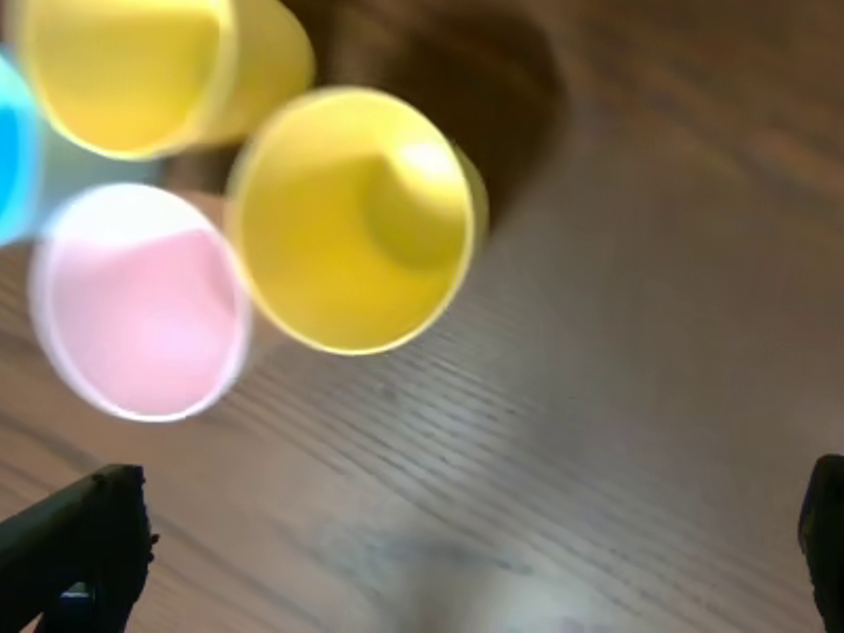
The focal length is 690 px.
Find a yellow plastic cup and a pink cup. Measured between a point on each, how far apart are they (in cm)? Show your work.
Yellow plastic cup: pixel (163, 49), depth: about 24.9 cm
Pink cup: pixel (140, 296), depth: about 25.7 cm
Offset across the image: about 9.2 cm
Depth offset = 25.7 - 24.9 = 0.8 cm
Straight-line distance = sqrt(offset across the image^2 + depth offset^2) = sqrt(9.2^2 + 0.8^2) = 9.2 cm
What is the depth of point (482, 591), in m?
0.296
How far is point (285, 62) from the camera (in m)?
0.251
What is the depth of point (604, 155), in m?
0.266
